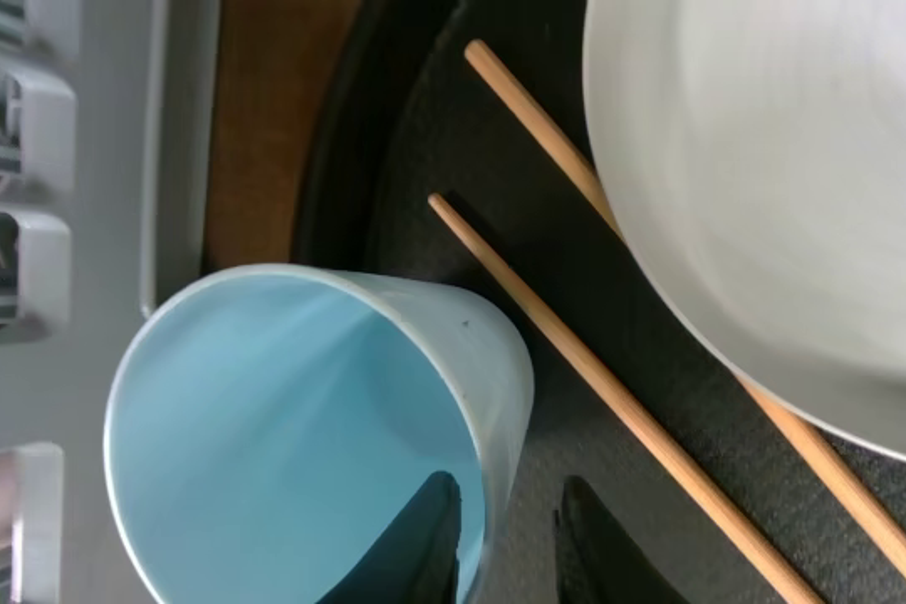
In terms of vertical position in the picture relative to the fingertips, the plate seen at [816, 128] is further up.
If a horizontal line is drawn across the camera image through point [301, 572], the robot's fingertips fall above it.
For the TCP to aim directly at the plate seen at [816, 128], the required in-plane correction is 8 centimeters to the right and 5 centimeters up.
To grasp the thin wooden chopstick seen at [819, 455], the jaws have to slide right.
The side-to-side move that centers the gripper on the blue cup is 5 centimeters to the left.
